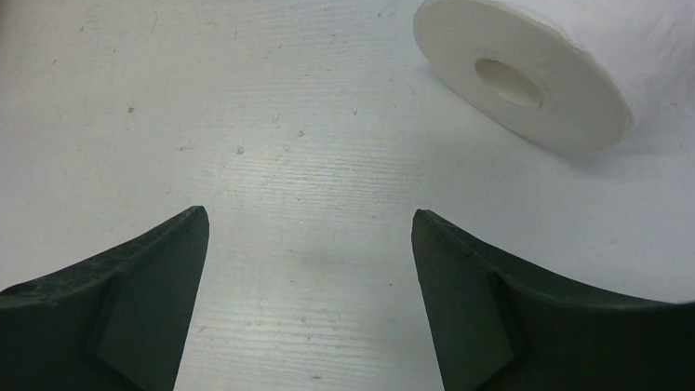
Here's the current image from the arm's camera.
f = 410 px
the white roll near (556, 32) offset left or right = right 8.7 cm
